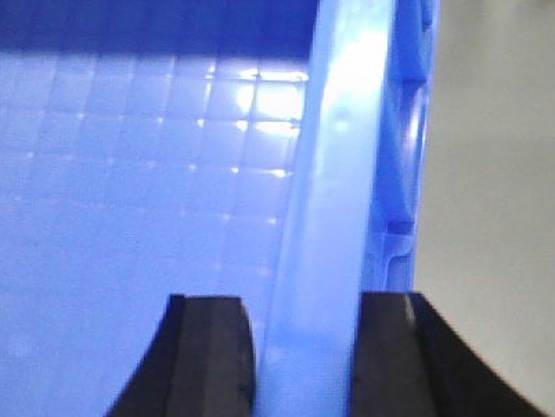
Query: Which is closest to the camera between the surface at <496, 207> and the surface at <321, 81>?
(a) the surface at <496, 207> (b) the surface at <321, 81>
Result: b
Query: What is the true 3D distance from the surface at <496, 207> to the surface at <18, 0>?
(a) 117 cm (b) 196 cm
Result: a
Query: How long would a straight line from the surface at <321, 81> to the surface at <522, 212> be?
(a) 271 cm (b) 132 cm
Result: b
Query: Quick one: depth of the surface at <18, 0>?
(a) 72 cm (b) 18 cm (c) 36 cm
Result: c
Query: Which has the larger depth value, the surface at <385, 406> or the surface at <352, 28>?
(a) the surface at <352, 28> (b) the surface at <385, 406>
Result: a
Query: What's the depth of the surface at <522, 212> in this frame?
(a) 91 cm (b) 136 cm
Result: b
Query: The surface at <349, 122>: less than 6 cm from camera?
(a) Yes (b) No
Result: b
